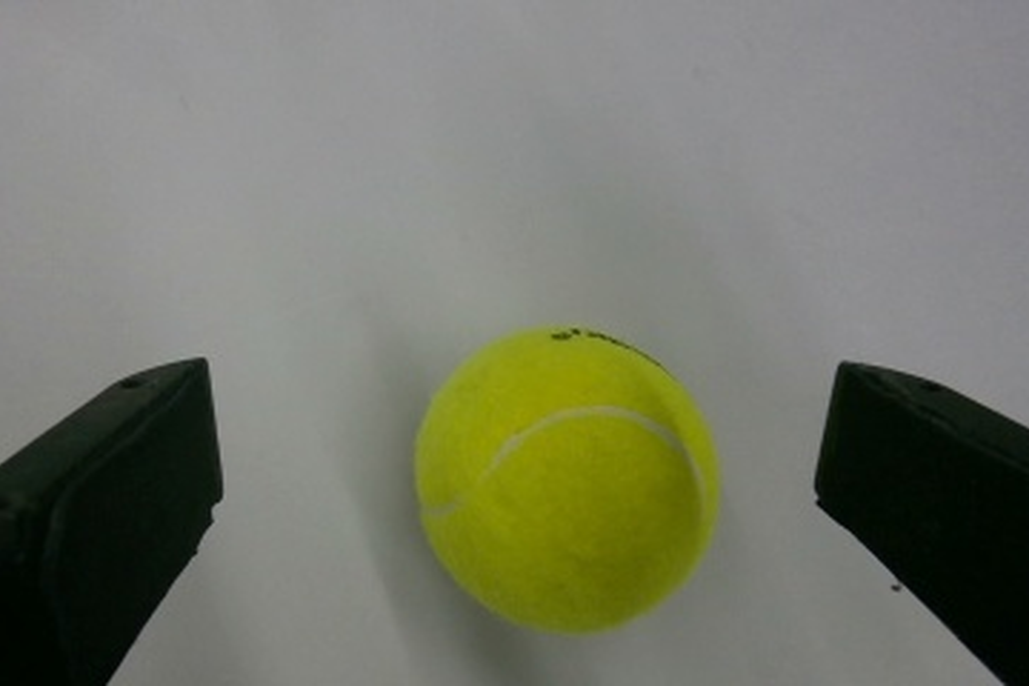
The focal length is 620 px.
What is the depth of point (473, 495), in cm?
12.0
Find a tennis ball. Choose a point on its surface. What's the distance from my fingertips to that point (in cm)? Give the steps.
Where the fingertips would meet: pixel (514, 378), depth ≈ 11.2 cm
Tennis ball: pixel (570, 461), depth ≈ 11.7 cm
Ahead = object depth - fingertip depth = 11.7 - 11.2 = 0.5 cm
Right of the fingertips ≈ 1.1 cm
Down from the fingertips ≈ 1.6 cm
Distance = sqrt(ahead^2 + right^2 + down^2) = sqrt(0.5^2 + 1.1^2 + 1.6^2) = 2.0 cm
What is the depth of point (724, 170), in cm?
19.7
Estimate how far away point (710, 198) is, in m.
0.195
